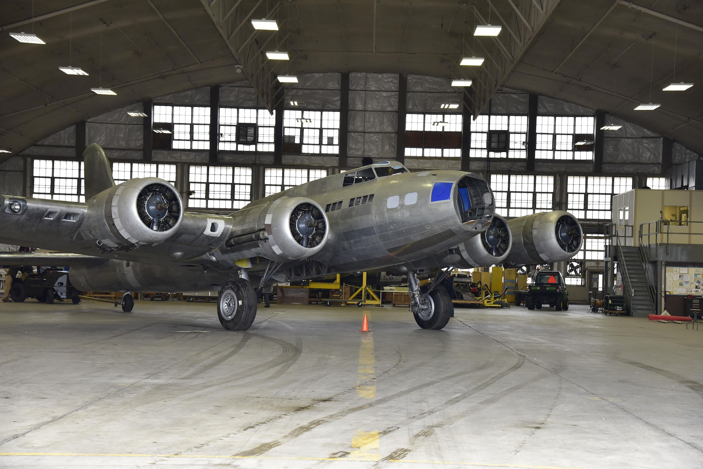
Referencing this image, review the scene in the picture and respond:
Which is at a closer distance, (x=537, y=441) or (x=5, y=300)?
(x=537, y=441)

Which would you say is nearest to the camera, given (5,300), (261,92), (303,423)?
(303,423)

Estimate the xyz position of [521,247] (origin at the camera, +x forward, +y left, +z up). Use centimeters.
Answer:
(1695, -480, -37)

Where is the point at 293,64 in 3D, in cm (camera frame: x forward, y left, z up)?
(4509, 438, 1285)

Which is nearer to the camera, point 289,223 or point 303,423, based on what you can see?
point 303,423

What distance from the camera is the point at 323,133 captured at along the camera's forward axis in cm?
4775

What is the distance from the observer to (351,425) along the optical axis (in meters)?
5.96

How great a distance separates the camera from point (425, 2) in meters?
35.0

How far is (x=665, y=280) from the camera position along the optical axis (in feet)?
95.1

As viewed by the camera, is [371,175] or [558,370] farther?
[371,175]

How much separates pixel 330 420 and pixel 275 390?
5.73 feet

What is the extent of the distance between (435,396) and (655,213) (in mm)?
30383

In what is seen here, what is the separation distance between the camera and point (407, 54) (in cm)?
4306

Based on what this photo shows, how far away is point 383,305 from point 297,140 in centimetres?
1868

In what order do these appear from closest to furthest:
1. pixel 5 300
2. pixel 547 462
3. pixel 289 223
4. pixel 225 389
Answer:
1. pixel 547 462
2. pixel 225 389
3. pixel 289 223
4. pixel 5 300

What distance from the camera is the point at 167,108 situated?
4753 cm

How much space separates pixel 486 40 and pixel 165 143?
25.7 meters

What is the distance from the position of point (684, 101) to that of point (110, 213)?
39547 mm

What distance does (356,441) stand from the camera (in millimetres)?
5367

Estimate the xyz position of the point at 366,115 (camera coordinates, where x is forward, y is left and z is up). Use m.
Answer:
(47.72, -1.19, 9.47)

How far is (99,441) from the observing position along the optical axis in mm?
5184

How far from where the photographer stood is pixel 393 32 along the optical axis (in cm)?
3944

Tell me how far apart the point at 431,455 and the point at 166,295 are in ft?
104
